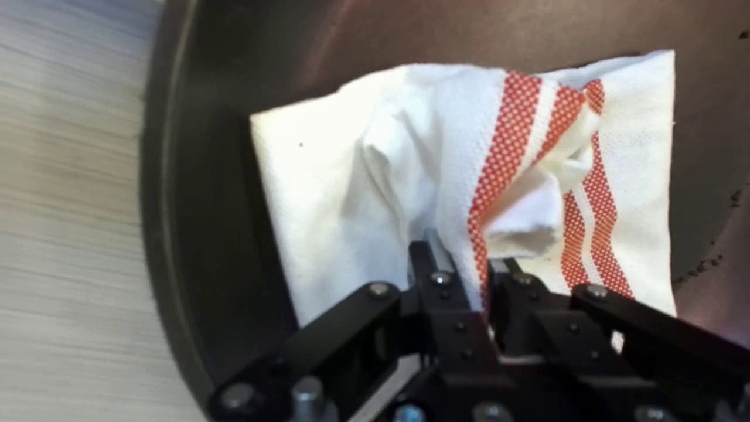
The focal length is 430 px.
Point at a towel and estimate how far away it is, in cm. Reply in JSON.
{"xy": [508, 159], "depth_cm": 13.0}
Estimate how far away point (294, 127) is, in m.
0.158
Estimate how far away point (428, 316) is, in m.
0.107
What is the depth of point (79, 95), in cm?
13.9
